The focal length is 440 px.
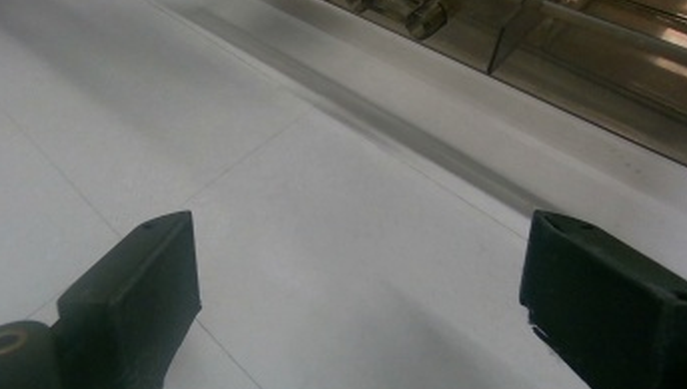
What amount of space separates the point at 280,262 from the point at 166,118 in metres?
0.087

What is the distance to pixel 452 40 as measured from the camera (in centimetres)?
15.5

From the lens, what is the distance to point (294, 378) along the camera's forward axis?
0.407 feet

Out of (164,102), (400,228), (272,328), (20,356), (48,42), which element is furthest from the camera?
(48,42)

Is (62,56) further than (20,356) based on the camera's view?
Yes

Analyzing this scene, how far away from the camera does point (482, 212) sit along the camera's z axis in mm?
161

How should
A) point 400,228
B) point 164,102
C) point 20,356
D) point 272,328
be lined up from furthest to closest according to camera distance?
1. point 164,102
2. point 400,228
3. point 272,328
4. point 20,356

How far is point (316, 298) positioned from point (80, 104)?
141 millimetres

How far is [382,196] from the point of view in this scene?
164mm

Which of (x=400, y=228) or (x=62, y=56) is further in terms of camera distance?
(x=62, y=56)

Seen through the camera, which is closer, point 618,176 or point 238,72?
point 618,176

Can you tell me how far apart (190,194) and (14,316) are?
6.9 cm

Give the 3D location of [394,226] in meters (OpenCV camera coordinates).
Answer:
(0.018, 0.012, 0.156)

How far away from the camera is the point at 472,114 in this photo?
191mm

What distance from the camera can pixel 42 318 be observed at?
0.132 meters

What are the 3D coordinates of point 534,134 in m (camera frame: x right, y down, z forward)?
(0.079, -0.025, 0.185)

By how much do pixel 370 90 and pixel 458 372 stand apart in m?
0.124

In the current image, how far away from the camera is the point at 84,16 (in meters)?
0.230

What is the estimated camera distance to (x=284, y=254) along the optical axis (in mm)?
148

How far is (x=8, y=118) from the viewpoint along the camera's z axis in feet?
0.601

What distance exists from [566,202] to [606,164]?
0.028 meters

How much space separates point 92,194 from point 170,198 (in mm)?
31

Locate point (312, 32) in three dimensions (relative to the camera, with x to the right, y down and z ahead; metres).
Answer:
(-0.016, -0.082, 0.224)
